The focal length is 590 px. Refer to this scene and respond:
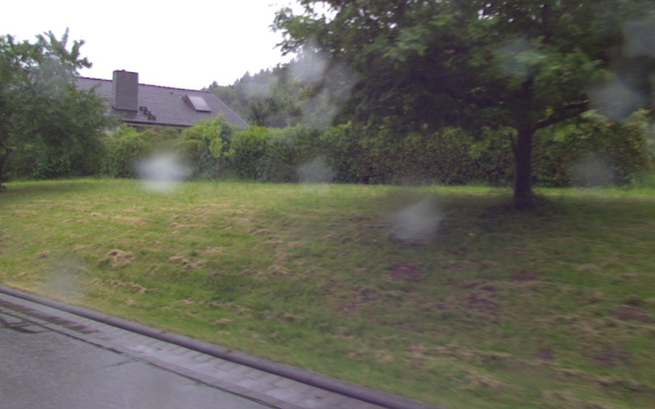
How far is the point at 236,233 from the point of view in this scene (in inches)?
362

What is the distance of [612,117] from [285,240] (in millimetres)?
4644

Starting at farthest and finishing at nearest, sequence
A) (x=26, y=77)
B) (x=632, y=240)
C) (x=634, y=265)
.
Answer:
(x=26, y=77)
(x=632, y=240)
(x=634, y=265)

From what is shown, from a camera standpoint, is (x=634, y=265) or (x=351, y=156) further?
(x=351, y=156)

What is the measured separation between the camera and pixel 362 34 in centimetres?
712

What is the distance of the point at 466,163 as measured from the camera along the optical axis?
14669 millimetres

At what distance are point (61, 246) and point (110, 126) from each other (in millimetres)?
7583

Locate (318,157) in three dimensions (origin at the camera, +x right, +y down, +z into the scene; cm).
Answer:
(-28, -137, 1761)

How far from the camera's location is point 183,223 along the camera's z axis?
10.5 m

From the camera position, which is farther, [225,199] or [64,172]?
[64,172]

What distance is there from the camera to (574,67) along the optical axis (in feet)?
19.3

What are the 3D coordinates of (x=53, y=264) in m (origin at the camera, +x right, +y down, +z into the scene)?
(-4.60, 0.96, 9.88)

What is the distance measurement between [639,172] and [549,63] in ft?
23.4

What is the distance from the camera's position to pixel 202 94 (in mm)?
43224

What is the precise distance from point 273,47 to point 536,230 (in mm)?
4100

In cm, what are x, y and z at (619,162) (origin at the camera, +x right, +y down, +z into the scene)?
(605, -86, 1241)

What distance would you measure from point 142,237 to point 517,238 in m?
6.17

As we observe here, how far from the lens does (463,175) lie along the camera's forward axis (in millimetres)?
14775

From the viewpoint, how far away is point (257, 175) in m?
19.8

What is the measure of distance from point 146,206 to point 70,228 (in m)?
1.63

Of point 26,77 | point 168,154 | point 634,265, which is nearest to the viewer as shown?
point 634,265

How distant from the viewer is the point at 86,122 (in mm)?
17105

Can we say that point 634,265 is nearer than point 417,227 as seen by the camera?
Yes
